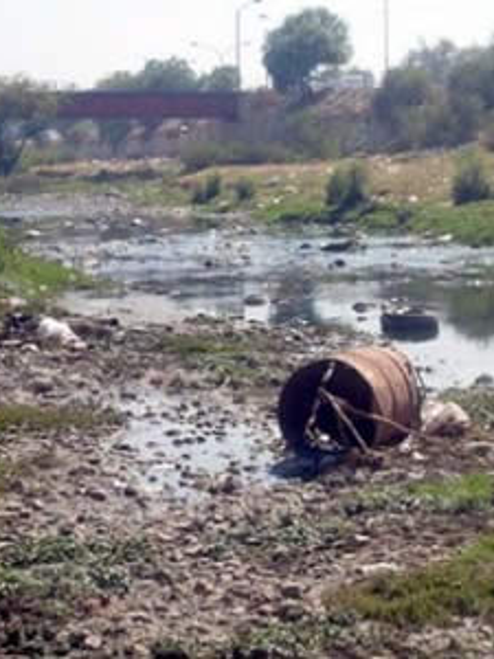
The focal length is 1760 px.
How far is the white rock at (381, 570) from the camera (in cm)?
1235.2
